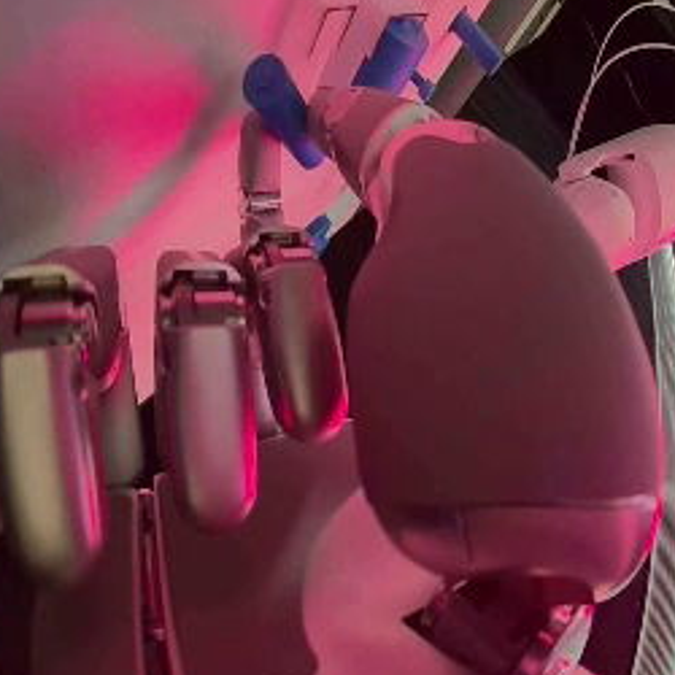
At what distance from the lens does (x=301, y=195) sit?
25.4cm

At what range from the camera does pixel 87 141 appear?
77 millimetres

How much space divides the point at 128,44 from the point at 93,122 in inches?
0.79

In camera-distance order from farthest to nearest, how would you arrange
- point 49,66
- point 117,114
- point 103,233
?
point 103,233 → point 117,114 → point 49,66

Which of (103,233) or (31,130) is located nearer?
(31,130)

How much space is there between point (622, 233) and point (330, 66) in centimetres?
31.7

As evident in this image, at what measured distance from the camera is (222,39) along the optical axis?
8.6 cm

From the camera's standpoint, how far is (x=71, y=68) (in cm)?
5.8

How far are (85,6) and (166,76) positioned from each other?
0.033 meters

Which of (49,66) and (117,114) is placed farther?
(117,114)

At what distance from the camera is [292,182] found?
0.728 feet

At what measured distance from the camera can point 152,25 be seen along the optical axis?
0.217 ft

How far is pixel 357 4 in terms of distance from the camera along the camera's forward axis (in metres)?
0.102

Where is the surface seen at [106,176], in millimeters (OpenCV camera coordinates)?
(-70, -35, 92)

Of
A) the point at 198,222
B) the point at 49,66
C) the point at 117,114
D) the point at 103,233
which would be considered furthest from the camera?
the point at 198,222

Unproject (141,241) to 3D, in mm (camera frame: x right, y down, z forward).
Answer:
(-79, -27, 132)

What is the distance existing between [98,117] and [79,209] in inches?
1.12

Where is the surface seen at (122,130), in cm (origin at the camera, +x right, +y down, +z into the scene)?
(-6.1, -4.3, 8.4)

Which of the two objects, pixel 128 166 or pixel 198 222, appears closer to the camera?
pixel 128 166

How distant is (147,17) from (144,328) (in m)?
0.155

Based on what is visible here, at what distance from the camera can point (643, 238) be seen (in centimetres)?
28.4

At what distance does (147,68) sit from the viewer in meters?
0.075
